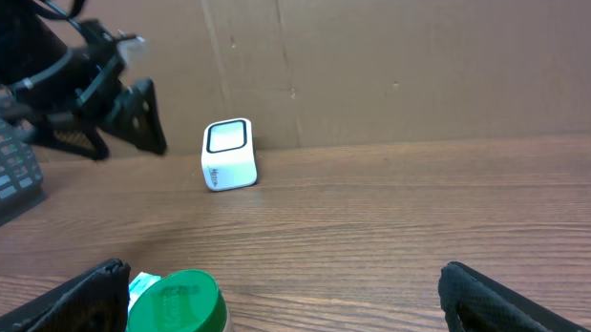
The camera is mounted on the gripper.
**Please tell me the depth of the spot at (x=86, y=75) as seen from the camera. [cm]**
The depth is 26.9cm.

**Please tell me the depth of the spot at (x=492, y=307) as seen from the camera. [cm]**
The depth is 7.5cm.

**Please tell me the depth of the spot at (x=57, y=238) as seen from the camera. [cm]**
The depth is 48.1cm.

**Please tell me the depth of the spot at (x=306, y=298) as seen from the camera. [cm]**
The depth is 31.1cm.

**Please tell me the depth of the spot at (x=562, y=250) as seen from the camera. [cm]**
The depth is 31.4cm.

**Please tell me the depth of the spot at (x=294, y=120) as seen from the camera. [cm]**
The depth is 63.1cm.

